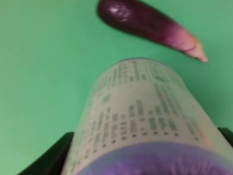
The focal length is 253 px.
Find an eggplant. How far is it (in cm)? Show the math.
Pixel: (146, 22)
Opposite edges: (149, 40), (160, 11)
Size in the image = sqrt((160 - 149)**2 + (40 - 11)**2) = 31 px
Physical size ~ 3.9 cm
Distance = focal length * physical size / size in the image = 253 * 3.9 / 31 = 31.8 cm
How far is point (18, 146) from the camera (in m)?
0.315
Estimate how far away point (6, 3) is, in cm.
31.2
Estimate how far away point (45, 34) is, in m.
0.324
